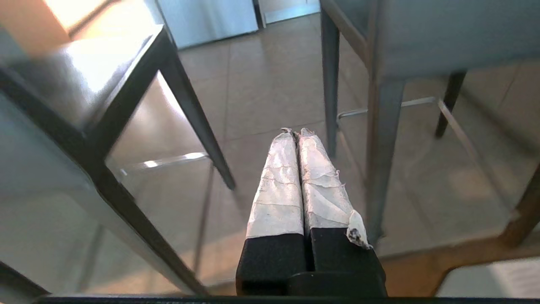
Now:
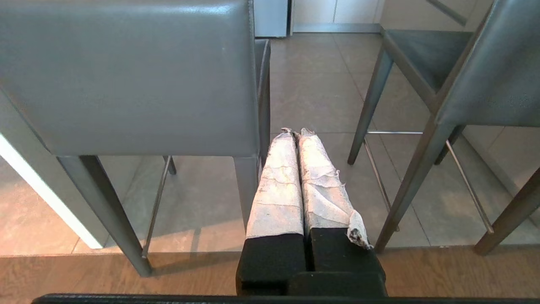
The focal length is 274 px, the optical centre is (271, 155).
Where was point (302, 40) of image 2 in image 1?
[276, 29]
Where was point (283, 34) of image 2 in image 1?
[255, 28]
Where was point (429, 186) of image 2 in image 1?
[431, 167]
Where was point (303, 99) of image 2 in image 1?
[276, 92]
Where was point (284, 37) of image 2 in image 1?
[257, 30]
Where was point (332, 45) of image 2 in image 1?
[308, 28]
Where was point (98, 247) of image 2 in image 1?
hidden
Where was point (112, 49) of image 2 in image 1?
out of view
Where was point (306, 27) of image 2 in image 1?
[279, 15]
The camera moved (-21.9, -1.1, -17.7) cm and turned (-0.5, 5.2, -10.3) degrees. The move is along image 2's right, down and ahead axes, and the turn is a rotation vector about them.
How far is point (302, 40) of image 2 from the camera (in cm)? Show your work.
In image 1: (276, 29)
Lens distortion: small
With the camera's turn undone = (276, 29) rotated by (0.5, -5.2, 10.3) degrees = (274, 27)
Shift in x = 274 - 302 = -28 px
Pixels from centre = 274 - 271 = 3 px
Depth = (focal length × move right - pixels from centre × move ahead) / shift = (274 × (-21.9) - 3 × (-17.7)) / (-28) = (-6000.6 - (-53.1)) / (-28) = -5947.5 / (-28) = 212.4 cm
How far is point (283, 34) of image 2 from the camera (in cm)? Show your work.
In image 1: (255, 28)
Lens distortion: small
With the camera's turn undone = (255, 28) rotated by (0.5, -5.2, 10.3) degrees = (253, 21)
Shift in x = 253 - 283 = -30 px
Pixels from centre = 253 - 271 = -18 px
Depth = (focal length × move right - pixels from centre × move ahead) / shift = (274 × (-21.9) - (-18) × (-17.7)) / (-30) = (-6000.6 - 318.6) / (-30) = -6319.2 / (-30) = 210.6 cm
